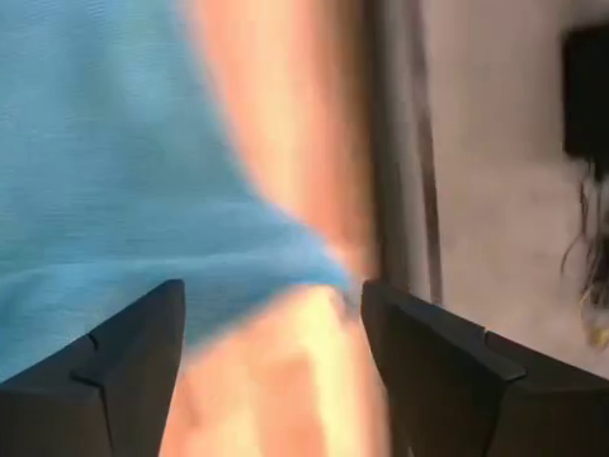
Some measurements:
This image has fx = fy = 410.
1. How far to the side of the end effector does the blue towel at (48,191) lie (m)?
0.086 to the left
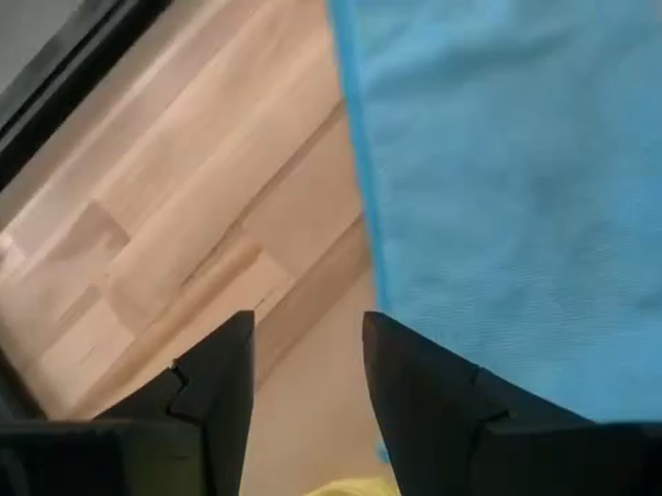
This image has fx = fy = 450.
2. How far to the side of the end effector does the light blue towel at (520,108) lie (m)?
0.112 to the right
